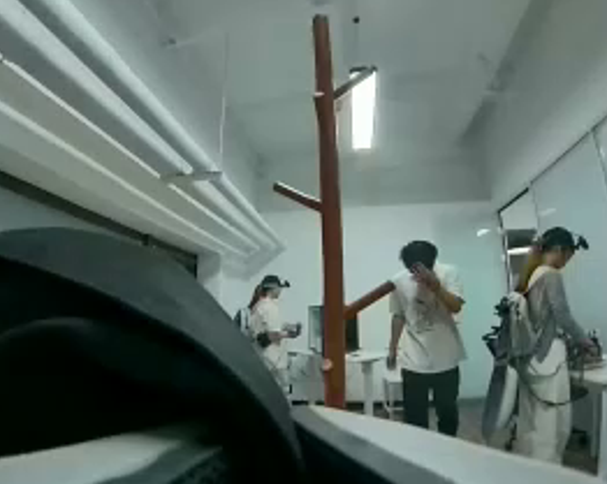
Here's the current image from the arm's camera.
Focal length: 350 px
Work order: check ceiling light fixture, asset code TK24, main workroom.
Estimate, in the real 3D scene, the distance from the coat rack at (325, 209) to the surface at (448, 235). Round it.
4.3 m
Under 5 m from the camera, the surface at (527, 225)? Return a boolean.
true
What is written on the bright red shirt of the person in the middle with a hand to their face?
The shirt is white, not red.
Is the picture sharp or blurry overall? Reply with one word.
Blurry
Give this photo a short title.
Three people in a white workroom
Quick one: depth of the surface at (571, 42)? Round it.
2.4 m
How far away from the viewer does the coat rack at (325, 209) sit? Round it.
0.6 m
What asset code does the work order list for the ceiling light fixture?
TK24
